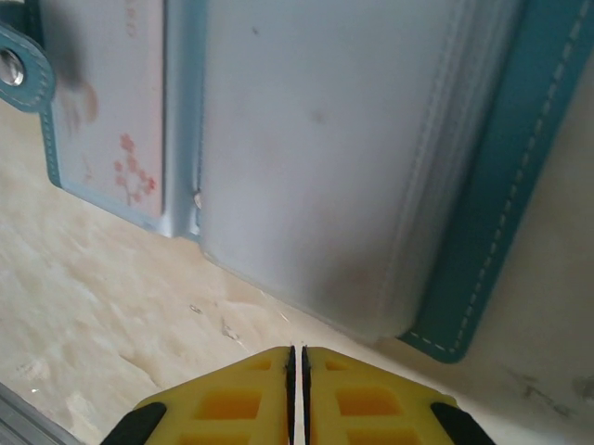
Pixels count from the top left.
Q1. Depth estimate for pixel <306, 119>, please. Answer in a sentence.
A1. From where the picture was taken, pixel <306, 119> is about 7.6 cm away.

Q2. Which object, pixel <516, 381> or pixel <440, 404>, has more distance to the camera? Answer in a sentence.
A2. As for pixel <516, 381> and pixel <440, 404>, the farther away is pixel <516, 381>.

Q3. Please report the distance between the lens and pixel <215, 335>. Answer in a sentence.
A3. The distance between the lens and pixel <215, 335> is 13.0 cm.

